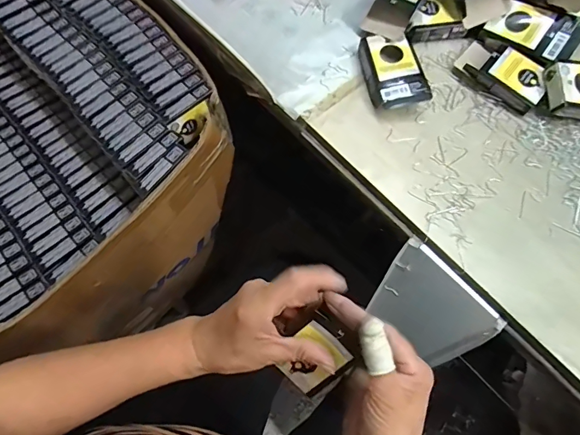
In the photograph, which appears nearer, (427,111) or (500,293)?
(500,293)

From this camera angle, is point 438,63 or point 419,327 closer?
point 419,327

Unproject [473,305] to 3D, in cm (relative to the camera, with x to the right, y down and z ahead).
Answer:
(17.9, 8.6, 40.5)

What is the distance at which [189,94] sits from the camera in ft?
1.67

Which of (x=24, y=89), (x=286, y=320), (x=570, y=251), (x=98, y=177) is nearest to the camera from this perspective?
(x=286, y=320)

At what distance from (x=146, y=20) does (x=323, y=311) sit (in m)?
0.45

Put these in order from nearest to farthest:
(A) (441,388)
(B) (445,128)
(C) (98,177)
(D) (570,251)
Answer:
(D) (570,251) → (B) (445,128) → (C) (98,177) → (A) (441,388)

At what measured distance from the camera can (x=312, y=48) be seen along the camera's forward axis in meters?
0.50

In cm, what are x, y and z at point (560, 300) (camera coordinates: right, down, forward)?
(25.3, 7.8, 38.7)

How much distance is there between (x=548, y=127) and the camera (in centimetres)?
45.8

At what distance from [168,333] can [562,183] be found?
41.8 cm

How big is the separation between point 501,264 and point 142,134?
0.41 m

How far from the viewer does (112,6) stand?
56.4cm

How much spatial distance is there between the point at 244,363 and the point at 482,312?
0.23m

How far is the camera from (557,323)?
37.9 centimetres

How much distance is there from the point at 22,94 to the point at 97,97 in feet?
0.52

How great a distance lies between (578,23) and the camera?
1.494 ft

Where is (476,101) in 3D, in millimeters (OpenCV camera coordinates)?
(211, -130, 472)

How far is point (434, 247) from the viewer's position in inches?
16.18

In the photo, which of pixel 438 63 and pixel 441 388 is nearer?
pixel 438 63

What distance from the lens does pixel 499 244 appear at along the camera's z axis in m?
0.41

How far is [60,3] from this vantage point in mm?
564

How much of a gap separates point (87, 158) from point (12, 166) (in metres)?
0.09
